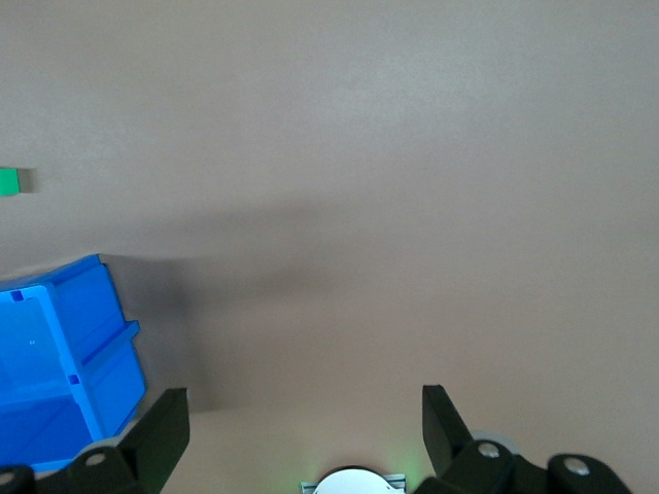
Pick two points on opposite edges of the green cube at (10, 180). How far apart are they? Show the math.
True size ≈ 3.6 cm
Opposite edges: (10, 169), (10, 195)
Size in pixels = 195 - 169 = 26 px
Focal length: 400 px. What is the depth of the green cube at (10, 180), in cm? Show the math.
Depth = focal length × true size / size in pixels = 400 × 3.6 / 26 = 55.4 cm
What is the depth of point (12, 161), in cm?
56.1
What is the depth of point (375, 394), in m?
0.644
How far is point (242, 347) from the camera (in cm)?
62.8
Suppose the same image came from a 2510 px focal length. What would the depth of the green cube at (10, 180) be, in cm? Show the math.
Depth = focal length × true size / size in pixels = 2510 × 3.6 / 26 = 347.5 cm
